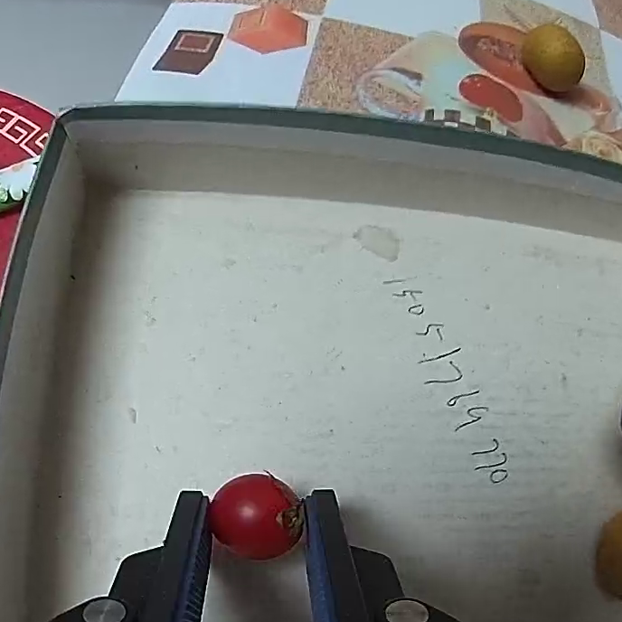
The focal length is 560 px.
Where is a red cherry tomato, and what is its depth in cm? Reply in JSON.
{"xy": [255, 514], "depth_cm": 11.3}
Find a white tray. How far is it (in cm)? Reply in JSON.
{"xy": [210, 315], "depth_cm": 15.0}
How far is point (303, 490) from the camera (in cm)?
13.7
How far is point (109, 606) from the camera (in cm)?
8.1
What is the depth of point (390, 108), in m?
0.178
